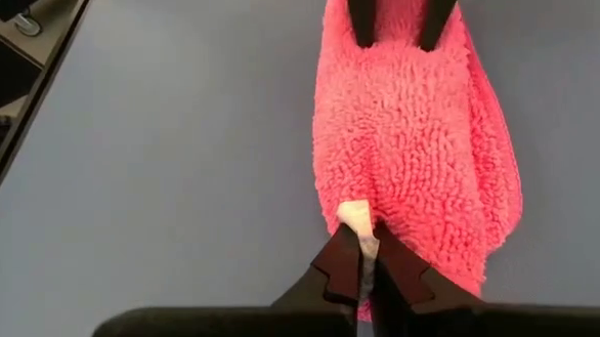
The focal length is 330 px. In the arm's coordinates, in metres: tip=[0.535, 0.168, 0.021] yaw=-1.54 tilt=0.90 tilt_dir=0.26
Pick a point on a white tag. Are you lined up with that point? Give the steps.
White tag: at (353, 218)
Going straight down, the gripper lands at: (366, 254)
Error right in the image ≈ 0.000 m
Error up in the image ≈ 0.004 m
Image right, in the arm's axes = (cos(yaw), sin(yaw)) = (cos(-1.54), sin(-1.54)) = (0.031, -1.000)
Image up, in the arm's axes = (-sin(yaw), cos(yaw)) = (1.000, 0.031)
Move = error right * image right + error up * image up = 0.000 * (0.031, -1.000) + 0.004 * (1.000, 0.031) = (0.004, 0.000) m
Goal = tip + move = (0.535, 0.168) + (0.004, 0.000) = (0.539, 0.168) m
Length of the move = sqrt(0.004^2 + 0.000^2) = 0.004 m
Lined up (within 0.02 m)? 0.004 < 0.02, so yes
